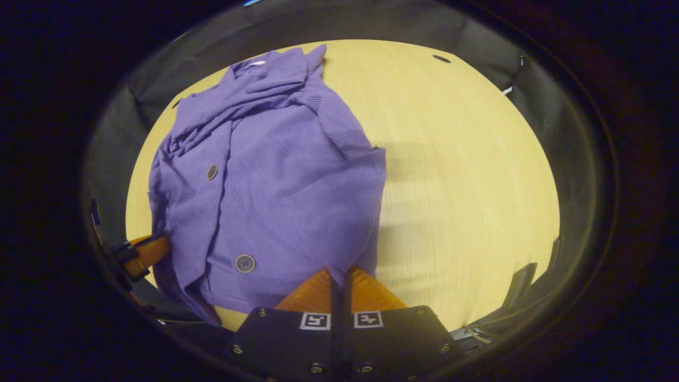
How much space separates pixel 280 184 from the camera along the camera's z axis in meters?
0.15

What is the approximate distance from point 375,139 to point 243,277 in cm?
20.2

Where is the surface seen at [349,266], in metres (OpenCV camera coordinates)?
(0.007, 0.063, 0.123)

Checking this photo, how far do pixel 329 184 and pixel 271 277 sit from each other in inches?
4.10

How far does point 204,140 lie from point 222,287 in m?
0.22

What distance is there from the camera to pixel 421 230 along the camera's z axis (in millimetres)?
133

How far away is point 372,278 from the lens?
112 mm

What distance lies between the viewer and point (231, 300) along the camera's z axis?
0.402 ft

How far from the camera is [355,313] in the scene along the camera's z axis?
0.07m

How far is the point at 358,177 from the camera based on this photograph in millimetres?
132

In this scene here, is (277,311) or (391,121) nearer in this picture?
(277,311)

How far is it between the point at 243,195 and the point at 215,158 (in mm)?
75

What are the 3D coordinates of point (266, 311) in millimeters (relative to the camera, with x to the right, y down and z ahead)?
(-38, 68, 62)

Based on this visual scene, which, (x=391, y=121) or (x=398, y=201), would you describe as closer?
(x=398, y=201)

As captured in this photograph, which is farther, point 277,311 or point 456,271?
point 456,271

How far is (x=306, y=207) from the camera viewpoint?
13.9 cm

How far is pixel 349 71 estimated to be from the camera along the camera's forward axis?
0.22m

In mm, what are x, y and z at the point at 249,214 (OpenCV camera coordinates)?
(-85, 20, 143)

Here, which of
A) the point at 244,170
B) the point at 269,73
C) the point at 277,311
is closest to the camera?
the point at 277,311

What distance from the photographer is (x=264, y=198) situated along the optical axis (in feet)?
0.47

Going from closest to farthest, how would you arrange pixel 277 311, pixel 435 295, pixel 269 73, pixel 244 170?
pixel 277 311, pixel 435 295, pixel 244 170, pixel 269 73

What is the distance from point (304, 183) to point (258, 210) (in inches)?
2.05

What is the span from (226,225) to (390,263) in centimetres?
15.9
